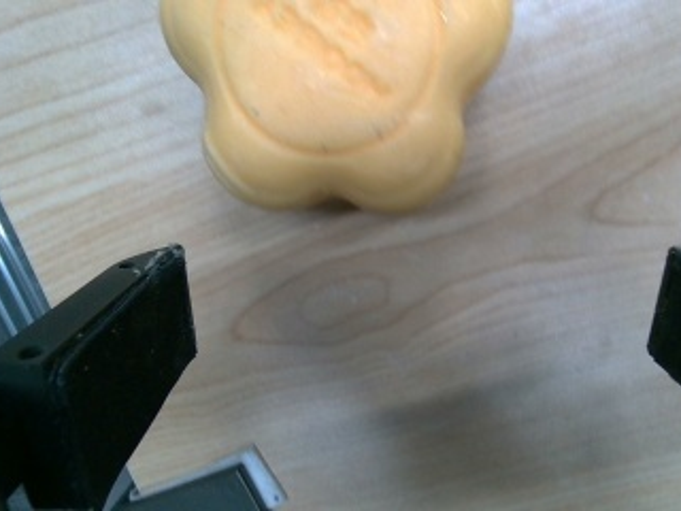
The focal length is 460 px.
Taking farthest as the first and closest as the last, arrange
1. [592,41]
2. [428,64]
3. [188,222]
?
1. [188,222]
2. [592,41]
3. [428,64]

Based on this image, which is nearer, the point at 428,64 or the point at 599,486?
the point at 428,64

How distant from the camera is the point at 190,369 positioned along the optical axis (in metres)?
0.131

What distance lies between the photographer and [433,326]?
0.394 feet

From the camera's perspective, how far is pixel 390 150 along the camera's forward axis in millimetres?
80

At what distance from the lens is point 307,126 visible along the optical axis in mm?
80

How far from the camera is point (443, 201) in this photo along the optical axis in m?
0.113

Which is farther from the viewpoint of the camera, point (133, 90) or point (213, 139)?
point (133, 90)

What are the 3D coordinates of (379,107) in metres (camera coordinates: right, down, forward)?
(0.007, -0.025, 0.078)

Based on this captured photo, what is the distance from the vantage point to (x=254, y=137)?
8.2 centimetres

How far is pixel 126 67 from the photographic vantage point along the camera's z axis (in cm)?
11.6

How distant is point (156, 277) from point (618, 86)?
0.108m

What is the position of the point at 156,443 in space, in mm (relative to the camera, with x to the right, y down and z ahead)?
(-53, 55, 137)

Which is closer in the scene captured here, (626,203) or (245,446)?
(626,203)

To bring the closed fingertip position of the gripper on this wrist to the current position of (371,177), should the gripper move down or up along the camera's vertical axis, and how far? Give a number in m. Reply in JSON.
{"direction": "up", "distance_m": 0.020}

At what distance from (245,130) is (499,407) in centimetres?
9.6

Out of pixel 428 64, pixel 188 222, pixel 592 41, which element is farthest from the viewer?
pixel 188 222

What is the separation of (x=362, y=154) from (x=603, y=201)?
2.63 inches

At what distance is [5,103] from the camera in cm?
12.1

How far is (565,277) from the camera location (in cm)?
11.3

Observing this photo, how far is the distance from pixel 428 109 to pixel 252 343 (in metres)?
0.079

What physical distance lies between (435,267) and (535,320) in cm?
3.0

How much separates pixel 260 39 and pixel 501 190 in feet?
0.215

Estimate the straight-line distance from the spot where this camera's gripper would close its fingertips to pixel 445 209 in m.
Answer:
0.020

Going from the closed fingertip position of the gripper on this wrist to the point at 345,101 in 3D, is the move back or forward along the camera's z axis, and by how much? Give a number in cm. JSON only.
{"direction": "back", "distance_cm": 3.3}

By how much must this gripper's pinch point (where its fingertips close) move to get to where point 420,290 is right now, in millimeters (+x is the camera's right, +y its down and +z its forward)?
(3, 3, 7)

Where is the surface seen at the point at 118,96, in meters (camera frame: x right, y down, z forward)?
(-0.055, -0.039, 0.118)
